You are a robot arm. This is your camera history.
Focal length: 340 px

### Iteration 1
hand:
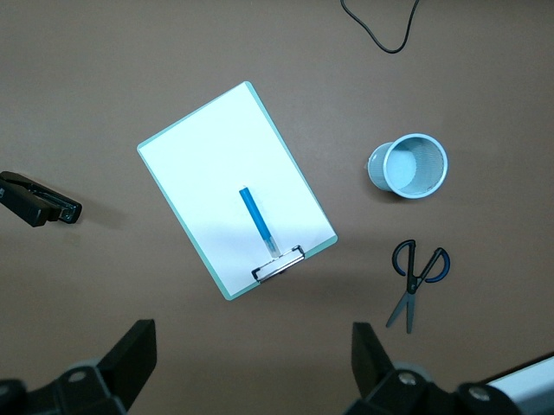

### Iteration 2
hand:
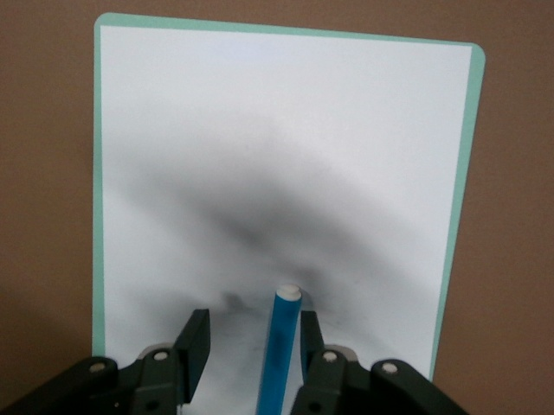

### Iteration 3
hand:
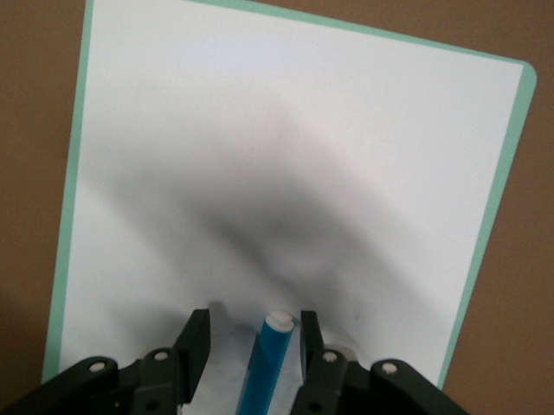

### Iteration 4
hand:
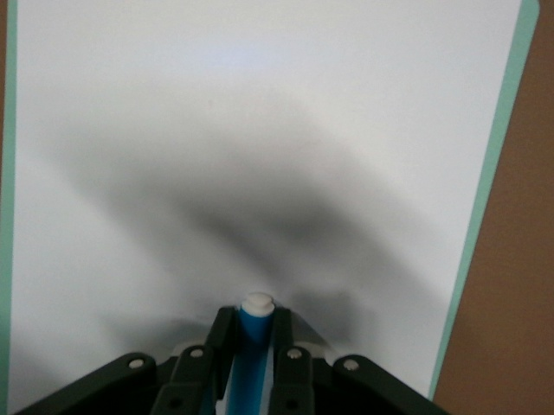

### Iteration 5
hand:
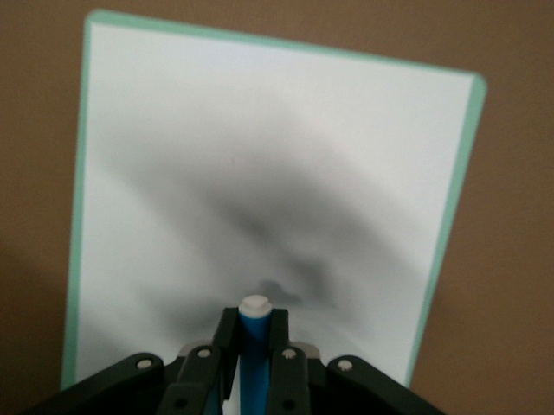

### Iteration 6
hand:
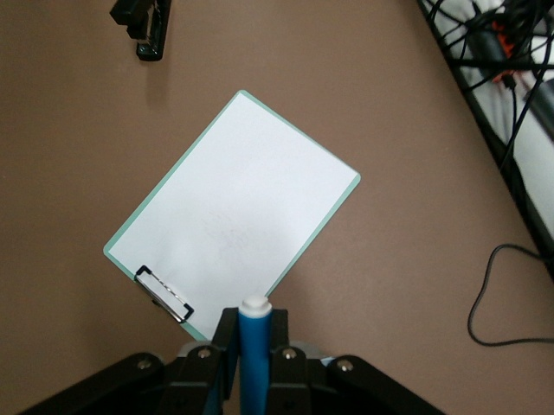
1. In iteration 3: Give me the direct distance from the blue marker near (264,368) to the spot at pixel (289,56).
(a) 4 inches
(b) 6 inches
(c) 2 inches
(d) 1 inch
b
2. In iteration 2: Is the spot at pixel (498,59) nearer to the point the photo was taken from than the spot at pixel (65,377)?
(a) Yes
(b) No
b
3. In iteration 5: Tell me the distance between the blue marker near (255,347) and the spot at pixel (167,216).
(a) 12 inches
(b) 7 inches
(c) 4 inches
c
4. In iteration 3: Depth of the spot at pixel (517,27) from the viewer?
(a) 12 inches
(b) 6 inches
b
